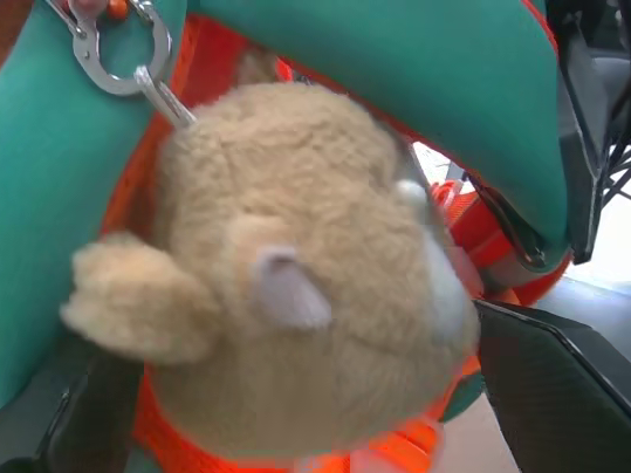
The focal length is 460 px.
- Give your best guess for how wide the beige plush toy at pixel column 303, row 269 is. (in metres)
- 0.064 m
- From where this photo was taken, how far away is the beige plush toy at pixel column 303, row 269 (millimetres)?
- 71 mm
